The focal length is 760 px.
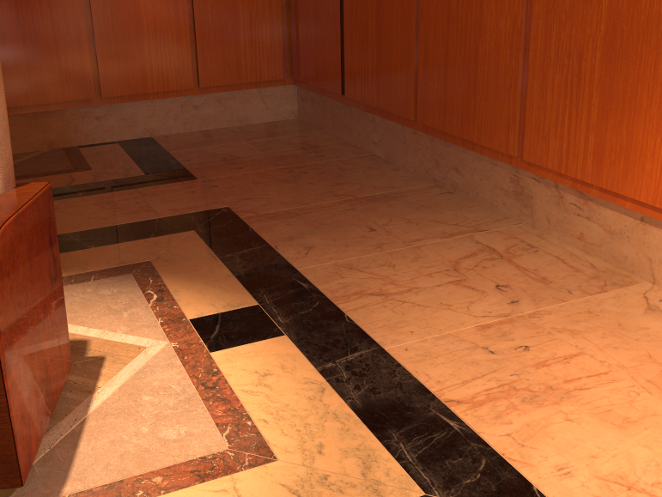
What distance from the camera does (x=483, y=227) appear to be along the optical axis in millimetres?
3211

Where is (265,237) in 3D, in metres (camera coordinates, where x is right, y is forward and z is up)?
(-0.27, 3.15, 0.05)

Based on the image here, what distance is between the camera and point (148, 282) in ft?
9.01

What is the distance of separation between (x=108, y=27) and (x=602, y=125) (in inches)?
120

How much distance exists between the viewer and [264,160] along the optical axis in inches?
168

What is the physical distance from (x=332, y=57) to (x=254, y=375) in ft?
9.11

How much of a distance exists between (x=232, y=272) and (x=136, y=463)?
3.63 feet

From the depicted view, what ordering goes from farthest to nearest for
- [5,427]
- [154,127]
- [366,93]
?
[154,127]
[366,93]
[5,427]

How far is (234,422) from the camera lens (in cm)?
195

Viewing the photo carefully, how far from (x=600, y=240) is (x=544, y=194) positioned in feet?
1.07

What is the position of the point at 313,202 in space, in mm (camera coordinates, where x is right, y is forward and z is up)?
(-81, 3558, 218)

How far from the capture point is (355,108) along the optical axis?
445cm

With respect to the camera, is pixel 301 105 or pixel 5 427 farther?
pixel 301 105

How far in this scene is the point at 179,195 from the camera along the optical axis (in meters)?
3.70

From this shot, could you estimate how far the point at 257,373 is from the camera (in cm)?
216

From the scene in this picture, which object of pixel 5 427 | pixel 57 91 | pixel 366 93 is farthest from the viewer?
pixel 57 91

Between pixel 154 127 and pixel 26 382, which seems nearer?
pixel 26 382

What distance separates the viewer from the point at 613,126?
262cm

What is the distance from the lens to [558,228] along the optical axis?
10.0 feet

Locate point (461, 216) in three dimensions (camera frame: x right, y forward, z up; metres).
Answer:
(0.57, 3.33, 0.14)

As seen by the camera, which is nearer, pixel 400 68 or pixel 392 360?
pixel 392 360

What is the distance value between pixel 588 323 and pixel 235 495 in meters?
1.28

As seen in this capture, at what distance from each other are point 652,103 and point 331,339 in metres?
1.27
